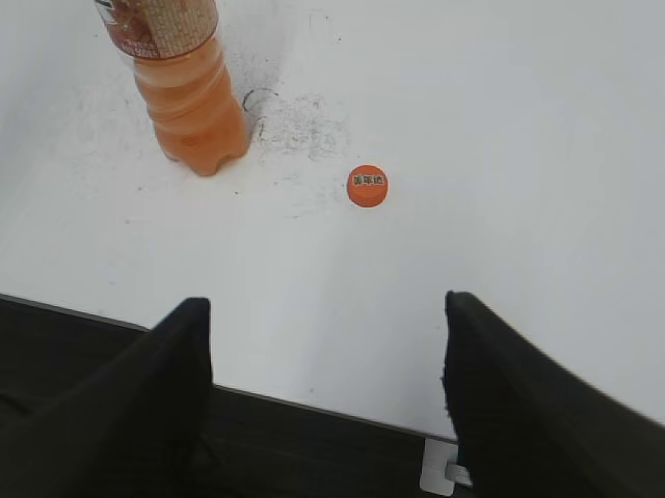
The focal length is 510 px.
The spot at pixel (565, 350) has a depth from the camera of 0.318 metres.
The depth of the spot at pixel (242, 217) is 0.356 metres.
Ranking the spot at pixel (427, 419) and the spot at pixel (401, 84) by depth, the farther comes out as the spot at pixel (401, 84).
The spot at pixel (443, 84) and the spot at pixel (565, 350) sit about 0.222 metres from each other.
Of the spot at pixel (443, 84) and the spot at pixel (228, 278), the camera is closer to the spot at pixel (228, 278).
